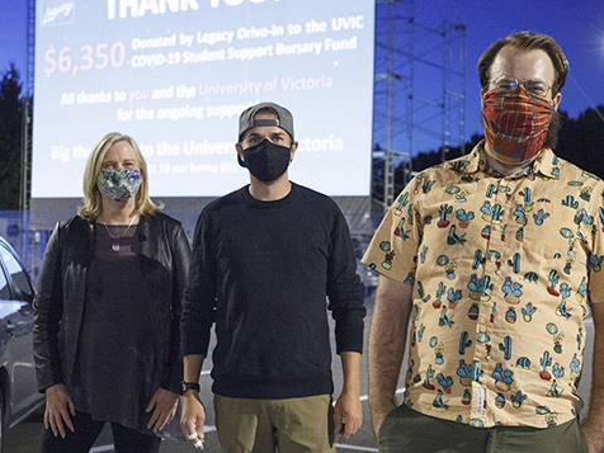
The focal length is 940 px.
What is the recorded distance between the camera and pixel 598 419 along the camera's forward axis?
2.19 m

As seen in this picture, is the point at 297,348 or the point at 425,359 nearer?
the point at 425,359

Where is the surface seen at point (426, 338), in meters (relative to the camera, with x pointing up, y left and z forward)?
(-0.26, -0.29, 2.19)

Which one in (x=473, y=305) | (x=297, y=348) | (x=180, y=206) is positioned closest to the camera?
(x=473, y=305)

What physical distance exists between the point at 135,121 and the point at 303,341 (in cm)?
1751

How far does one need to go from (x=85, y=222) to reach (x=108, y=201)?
112 millimetres

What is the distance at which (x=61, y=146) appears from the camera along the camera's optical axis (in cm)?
2104

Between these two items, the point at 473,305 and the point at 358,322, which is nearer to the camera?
the point at 473,305

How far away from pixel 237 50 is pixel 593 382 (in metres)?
17.1

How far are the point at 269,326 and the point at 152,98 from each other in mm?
17284

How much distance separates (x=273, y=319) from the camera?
291 cm

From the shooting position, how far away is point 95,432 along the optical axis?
3.22 meters

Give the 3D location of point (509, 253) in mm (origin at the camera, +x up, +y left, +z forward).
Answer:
(-59, -458, 2124)

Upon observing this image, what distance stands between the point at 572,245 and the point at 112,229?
169 centimetres

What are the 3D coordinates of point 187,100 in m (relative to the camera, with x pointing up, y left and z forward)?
(2.60, 2.38, 19.27)

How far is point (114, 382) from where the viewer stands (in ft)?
10.1

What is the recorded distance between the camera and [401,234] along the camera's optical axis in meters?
2.30

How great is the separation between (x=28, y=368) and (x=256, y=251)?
307 centimetres

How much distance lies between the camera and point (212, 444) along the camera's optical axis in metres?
6.26

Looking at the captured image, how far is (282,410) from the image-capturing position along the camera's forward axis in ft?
9.54

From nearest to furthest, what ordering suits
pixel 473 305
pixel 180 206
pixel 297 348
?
pixel 473 305
pixel 297 348
pixel 180 206

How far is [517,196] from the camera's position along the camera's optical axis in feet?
7.15

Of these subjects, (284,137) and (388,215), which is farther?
(284,137)
